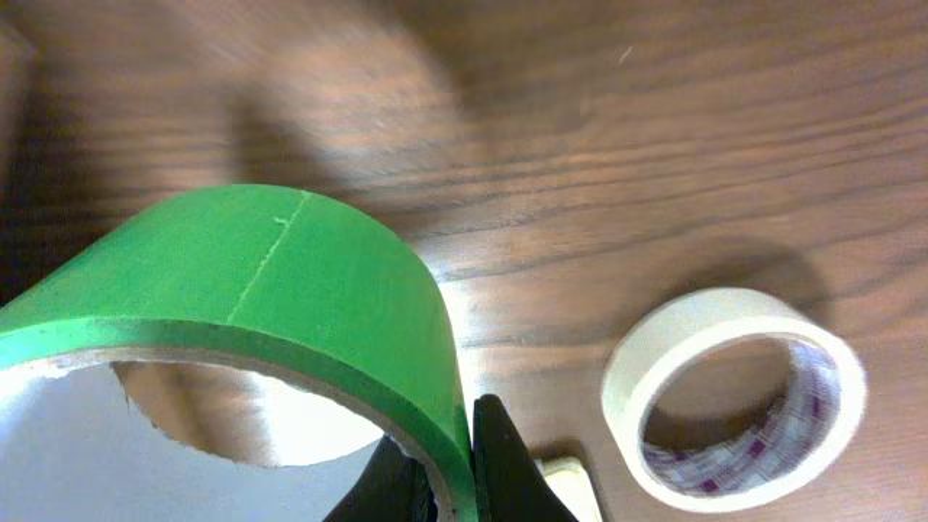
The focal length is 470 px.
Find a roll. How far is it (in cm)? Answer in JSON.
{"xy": [732, 476], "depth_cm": 20.2}
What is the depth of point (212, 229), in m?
0.08
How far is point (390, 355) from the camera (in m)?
0.07
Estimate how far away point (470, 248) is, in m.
0.17
